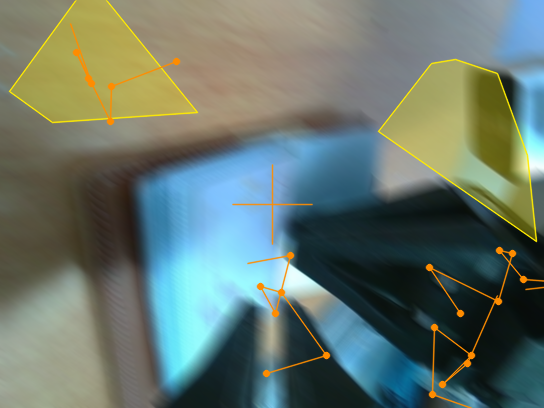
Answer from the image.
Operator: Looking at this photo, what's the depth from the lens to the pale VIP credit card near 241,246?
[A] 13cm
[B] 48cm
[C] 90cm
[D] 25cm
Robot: [A]
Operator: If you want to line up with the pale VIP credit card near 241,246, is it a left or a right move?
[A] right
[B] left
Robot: [B]
